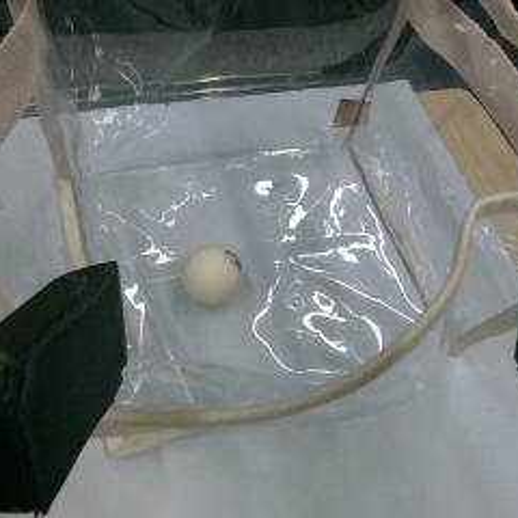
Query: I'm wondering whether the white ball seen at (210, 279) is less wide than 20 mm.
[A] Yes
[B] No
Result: B
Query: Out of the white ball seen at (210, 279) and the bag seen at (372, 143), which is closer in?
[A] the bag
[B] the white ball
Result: B
